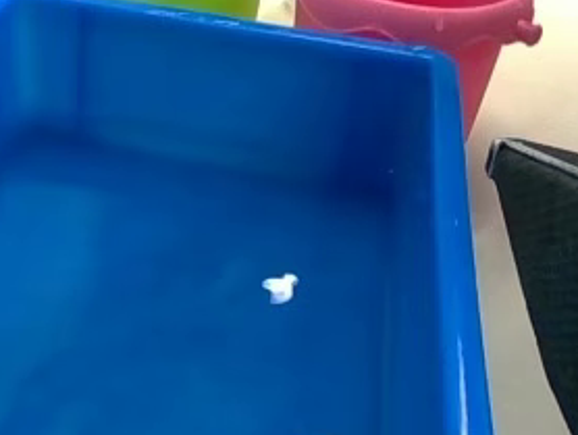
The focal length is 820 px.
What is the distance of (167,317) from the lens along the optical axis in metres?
0.30

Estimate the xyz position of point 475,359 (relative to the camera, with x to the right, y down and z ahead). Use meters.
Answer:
(0.043, 0.033, 0.205)

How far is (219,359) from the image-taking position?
0.29 meters

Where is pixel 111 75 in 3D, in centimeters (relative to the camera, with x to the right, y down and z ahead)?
(-7.7, -6.1, 34.0)

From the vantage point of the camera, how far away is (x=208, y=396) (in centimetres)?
27.4

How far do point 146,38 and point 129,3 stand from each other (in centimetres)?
1.7

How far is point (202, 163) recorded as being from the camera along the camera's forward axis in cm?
35.2

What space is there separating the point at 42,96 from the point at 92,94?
0.076 ft

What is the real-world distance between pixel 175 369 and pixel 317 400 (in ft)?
0.16

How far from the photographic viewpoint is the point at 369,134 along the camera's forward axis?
0.34 m

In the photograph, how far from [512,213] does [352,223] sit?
24.9cm

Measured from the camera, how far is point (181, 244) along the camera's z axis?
335 mm

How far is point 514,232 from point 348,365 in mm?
196

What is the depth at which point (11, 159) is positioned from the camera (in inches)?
13.71

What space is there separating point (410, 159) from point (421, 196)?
0.05 meters

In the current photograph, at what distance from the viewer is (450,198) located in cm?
25.9

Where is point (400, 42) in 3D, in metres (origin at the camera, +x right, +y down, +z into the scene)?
(0.045, -0.072, 0.333)

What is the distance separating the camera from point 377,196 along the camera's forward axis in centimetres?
35.0
